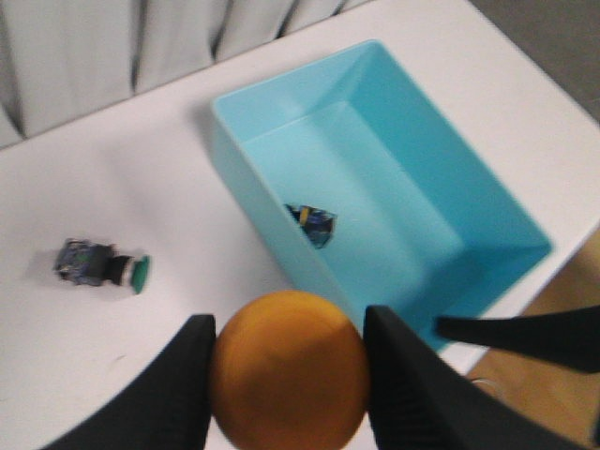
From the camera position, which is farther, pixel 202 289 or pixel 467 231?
pixel 467 231

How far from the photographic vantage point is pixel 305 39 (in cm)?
66.3

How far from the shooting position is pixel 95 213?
18.54 inches

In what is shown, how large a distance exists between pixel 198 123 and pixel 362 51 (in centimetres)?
21.1

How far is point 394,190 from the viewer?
0.58 meters

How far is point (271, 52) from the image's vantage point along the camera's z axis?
0.63 meters

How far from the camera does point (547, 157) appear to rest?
702 millimetres

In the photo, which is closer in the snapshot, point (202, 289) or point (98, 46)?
point (98, 46)

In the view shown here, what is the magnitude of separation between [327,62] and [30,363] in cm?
40.9

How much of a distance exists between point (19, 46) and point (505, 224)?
50.0 cm

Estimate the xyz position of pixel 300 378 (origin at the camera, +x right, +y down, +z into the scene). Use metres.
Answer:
(0.000, 0.036, 0.094)

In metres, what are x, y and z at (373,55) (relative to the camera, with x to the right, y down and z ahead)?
(0.088, -0.178, 0.554)

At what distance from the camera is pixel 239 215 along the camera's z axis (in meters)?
0.51

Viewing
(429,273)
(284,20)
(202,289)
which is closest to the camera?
(202,289)

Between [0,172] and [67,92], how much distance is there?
10.6cm

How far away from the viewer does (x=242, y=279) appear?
1.583 feet

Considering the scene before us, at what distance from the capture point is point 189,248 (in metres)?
0.48

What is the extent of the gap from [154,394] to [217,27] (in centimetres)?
53.8

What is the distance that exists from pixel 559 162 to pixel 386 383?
72.4cm

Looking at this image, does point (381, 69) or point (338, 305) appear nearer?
point (338, 305)

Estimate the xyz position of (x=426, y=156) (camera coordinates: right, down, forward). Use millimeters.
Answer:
(155, -60, 569)

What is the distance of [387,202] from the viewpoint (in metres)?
0.57

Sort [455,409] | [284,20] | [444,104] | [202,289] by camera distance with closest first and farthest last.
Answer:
[455,409]
[202,289]
[284,20]
[444,104]
